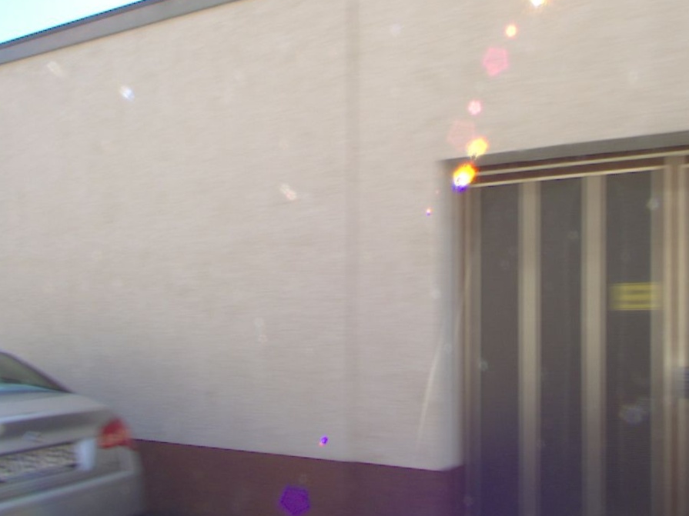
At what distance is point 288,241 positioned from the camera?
5.33 metres

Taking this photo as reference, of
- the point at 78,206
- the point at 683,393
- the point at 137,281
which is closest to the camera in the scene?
the point at 683,393

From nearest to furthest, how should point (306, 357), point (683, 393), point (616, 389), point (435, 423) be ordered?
point (683, 393) < point (616, 389) < point (435, 423) < point (306, 357)

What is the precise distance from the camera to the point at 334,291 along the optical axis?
16.6ft

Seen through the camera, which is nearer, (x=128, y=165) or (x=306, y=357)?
(x=306, y=357)

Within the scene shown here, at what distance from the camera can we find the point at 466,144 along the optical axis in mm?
4654

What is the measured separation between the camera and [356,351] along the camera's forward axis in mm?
4971

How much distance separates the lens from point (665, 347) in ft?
14.5

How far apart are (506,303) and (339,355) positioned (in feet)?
3.78

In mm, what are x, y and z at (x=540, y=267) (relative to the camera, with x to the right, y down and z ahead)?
(1211, 58, 4631)

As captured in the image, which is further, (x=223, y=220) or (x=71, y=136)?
(x=71, y=136)

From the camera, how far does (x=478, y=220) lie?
482 centimetres

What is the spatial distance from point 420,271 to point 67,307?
338cm

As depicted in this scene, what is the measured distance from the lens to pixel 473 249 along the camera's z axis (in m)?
4.85

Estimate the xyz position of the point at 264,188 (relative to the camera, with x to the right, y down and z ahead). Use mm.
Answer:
(-565, -476, 5458)

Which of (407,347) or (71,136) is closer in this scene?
(407,347)

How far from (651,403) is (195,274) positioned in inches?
131

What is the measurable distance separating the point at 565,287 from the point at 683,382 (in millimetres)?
853

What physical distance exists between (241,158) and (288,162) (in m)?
0.42

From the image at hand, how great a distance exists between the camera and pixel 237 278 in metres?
5.53

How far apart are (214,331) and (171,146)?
143 cm

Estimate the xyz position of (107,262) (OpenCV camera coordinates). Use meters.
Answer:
(-1.94, 0.04, 6.30)

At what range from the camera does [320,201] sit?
5190 mm
